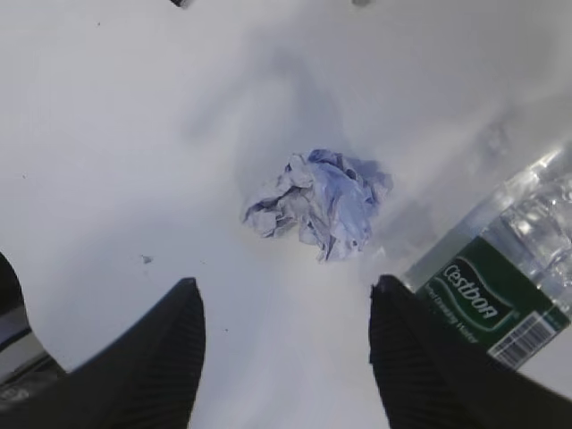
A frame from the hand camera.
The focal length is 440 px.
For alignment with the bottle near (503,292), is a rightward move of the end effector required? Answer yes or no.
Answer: Yes
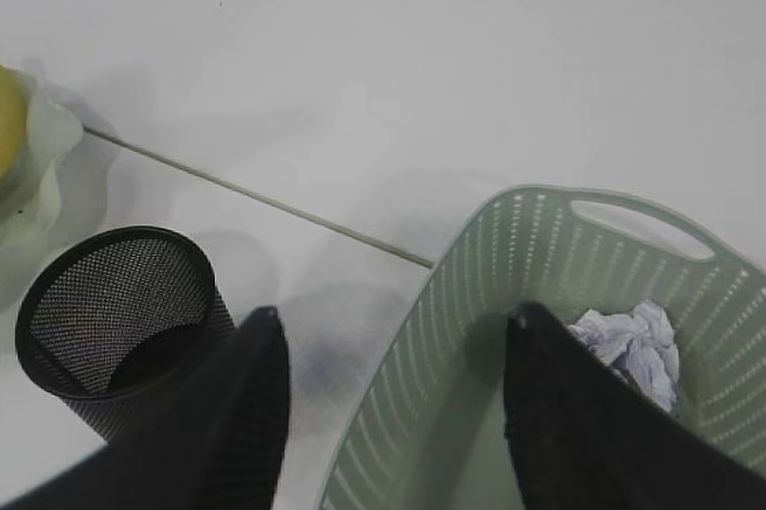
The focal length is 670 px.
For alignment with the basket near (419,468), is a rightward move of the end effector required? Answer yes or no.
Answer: Yes
